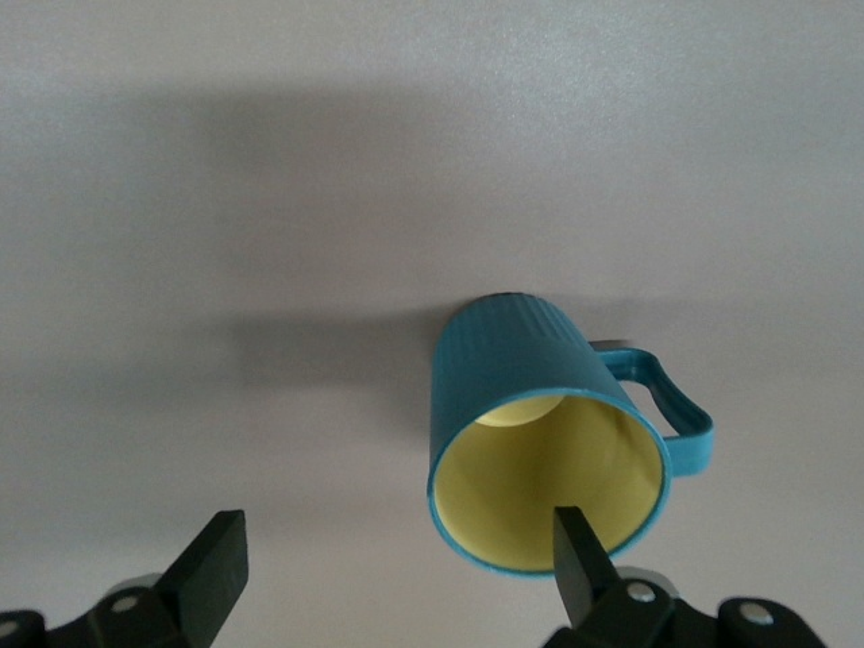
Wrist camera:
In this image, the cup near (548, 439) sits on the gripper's right.
